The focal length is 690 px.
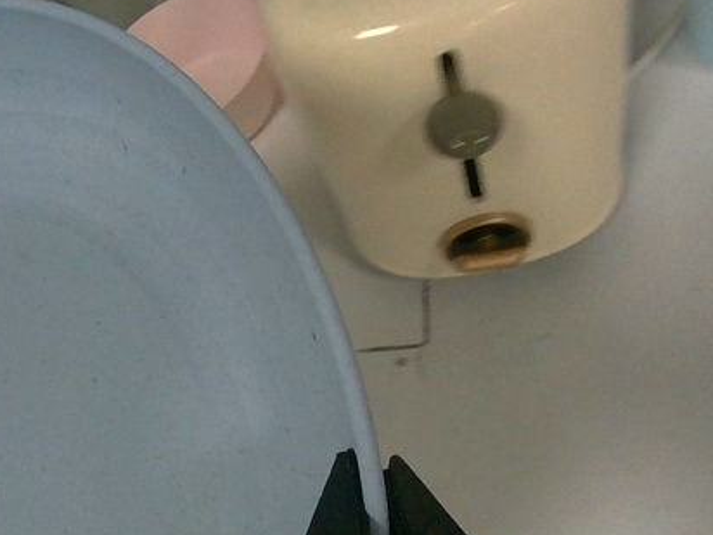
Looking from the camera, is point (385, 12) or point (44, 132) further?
point (385, 12)

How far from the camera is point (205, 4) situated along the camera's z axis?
1.482ft

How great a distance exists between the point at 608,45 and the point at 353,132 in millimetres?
91

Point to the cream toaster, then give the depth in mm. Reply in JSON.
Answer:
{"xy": [466, 82], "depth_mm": 230}

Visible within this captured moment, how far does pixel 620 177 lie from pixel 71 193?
0.257m

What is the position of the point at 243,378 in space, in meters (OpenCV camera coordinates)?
(-0.020, 0.019, 0.118)

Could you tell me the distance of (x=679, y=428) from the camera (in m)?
0.287

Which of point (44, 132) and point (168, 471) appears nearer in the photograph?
point (168, 471)

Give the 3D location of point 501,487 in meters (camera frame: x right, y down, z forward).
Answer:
(0.060, 0.092, 0.290)

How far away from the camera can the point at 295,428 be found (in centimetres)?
11.0

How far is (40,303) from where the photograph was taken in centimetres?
13.9

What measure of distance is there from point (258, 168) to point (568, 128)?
0.618ft

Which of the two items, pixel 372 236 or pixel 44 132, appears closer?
pixel 44 132

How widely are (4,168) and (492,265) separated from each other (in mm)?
205

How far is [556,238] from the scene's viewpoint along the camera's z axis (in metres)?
0.312

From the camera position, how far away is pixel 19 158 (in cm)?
14.6

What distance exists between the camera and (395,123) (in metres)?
0.246

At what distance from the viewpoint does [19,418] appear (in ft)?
0.435
